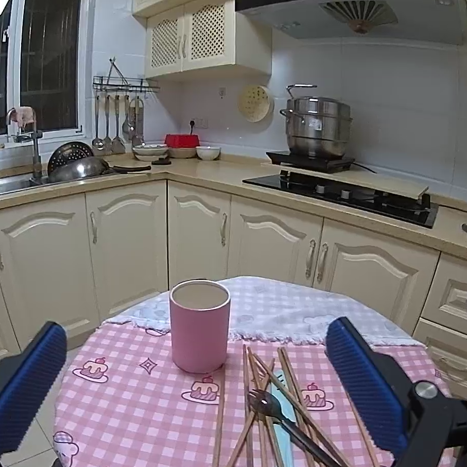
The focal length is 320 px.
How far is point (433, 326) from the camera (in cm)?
74.2
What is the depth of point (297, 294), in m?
0.608
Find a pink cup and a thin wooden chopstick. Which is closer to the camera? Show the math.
Pink cup: at (199, 322), depth ~ 38.5 cm
Thin wooden chopstick: at (219, 417), depth ~ 33.4 cm
Compare the depths: 33.4 < 38.5
Answer: thin wooden chopstick
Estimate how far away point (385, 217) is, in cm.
87.4
